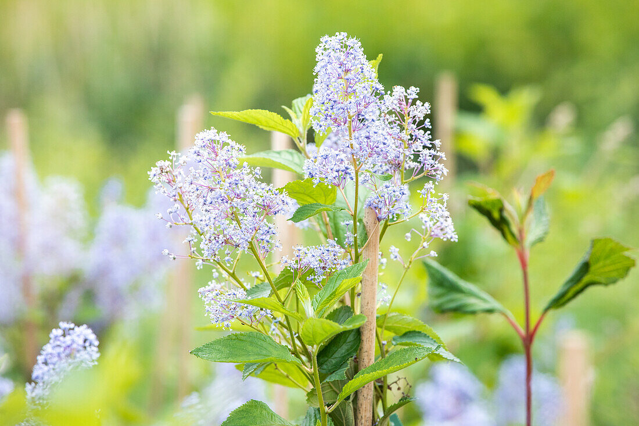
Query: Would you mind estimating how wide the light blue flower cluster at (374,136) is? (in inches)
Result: 3 inches
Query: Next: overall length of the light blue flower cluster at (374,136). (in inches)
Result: 5 inches
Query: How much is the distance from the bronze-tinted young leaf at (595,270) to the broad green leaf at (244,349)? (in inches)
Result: 13 inches
